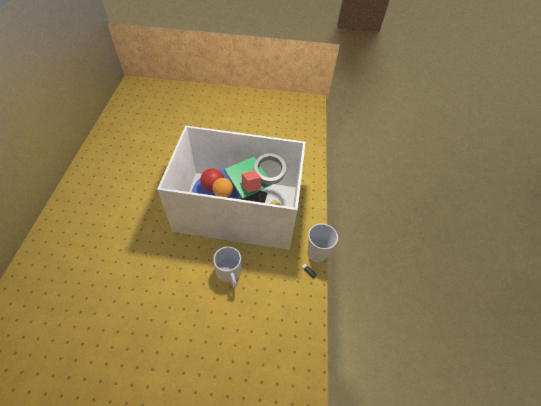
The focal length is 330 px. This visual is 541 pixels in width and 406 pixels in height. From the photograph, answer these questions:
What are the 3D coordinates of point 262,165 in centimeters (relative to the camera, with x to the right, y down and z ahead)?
(-2.7, -12.8, 113.6)

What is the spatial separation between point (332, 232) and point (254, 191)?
0.26 m

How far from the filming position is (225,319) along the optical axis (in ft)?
3.01

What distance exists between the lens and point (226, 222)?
3.212 feet

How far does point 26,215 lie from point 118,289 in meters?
0.39

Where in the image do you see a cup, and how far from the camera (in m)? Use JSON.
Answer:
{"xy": [321, 239], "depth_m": 1.040}

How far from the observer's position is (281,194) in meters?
1.18

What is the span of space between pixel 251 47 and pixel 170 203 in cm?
81.1

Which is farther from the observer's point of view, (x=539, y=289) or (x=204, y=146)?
(x=539, y=289)

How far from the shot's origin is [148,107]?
1.43 meters

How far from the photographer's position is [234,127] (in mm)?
1379

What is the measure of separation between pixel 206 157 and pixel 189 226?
0.26 metres

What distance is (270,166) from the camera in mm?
1135

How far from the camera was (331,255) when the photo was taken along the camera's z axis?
1.91 m

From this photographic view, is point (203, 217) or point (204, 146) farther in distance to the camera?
point (204, 146)

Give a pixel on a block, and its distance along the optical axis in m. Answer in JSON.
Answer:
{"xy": [251, 181], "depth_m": 0.958}

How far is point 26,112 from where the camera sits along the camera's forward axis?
98.4 cm

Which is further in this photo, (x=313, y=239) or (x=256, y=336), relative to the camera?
(x=313, y=239)

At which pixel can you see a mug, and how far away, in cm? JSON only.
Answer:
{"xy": [227, 262], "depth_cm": 101.5}

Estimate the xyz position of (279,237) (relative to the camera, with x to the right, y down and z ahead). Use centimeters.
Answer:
(2.6, 10.4, 100.5)
